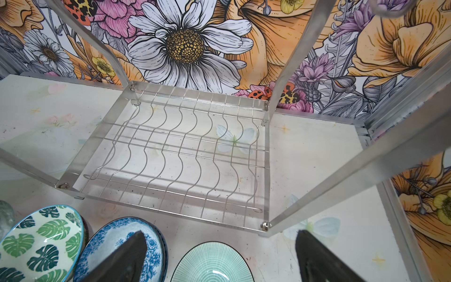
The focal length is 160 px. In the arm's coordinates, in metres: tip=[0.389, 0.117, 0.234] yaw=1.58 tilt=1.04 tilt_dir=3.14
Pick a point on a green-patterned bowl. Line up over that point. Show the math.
Green-patterned bowl: pixel (41, 248)
Where the gripper would land: (217, 251)
Offset right in the image ≈ -0.285 m
Offset up in the image ≈ 0.009 m
Image right, in the arm's axes = (cos(yaw), sin(yaw)) = (cos(1.58), sin(1.58)) = (-0.009, 1.000)
Image up, in the arm's axes = (-sin(yaw), cos(yaw)) = (-1.000, -0.009)
Move = offset right · image right + offset up · image up = -0.285 · (-0.009, 1.000) + 0.009 · (-1.000, -0.009) = (-0.006, -0.285) m
New position = tip + move = (0.389, 0.117) + (-0.006, -0.285) = (0.383, -0.168) m
Length of the move = √((-0.006)² + (-0.285)²) = 0.285 m
Lined up before the move (within 0.02 m)? 0.285 ≥ 0.02, so no
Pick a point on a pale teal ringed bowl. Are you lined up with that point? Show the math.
Pale teal ringed bowl: pixel (212, 262)
Where the gripper would land: (217, 251)
Offset right in the image ≈ -0.007 m
Offset up in the image ≈ -0.013 m
Image right, in the arm's axes = (cos(yaw), sin(yaw)) = (cos(1.58), sin(1.58)) = (-0.009, 1.000)
Image up, in the arm's axes = (-sin(yaw), cos(yaw)) = (-1.000, -0.009)
Move = offset right · image right + offset up · image up = -0.007 · (-0.009, 1.000) + (-0.013) · (-1.000, -0.009) = (0.013, -0.007) m
New position = tip + move = (0.389, 0.117) + (0.013, -0.007) = (0.402, 0.110) m
Length of the move = √(0.013² + (-0.007)²) = 0.015 m
Lined up (within 0.02 m)? 0.015 < 0.02, so yes
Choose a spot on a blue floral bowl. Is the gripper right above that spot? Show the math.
Blue floral bowl: pixel (110, 237)
Where the gripper would land: (217, 251)
Offset right in the image ≈ -0.165 m
Offset up in the image ≈ 0.020 m
Image right, in the arm's axes = (cos(yaw), sin(yaw)) = (cos(1.58), sin(1.58)) = (-0.009, 1.000)
Image up, in the arm's axes = (-sin(yaw), cos(yaw)) = (-1.000, -0.009)
Move = offset right · image right + offset up · image up = -0.165 · (-0.009, 1.000) + 0.020 · (-1.000, -0.009) = (-0.019, -0.165) m
New position = tip + move = (0.389, 0.117) + (-0.019, -0.165) = (0.370, -0.048) m
Length of the move = √((-0.019)² + (-0.165)²) = 0.166 m
Lined up (within 0.02 m)? 0.166 ≥ 0.02, so no
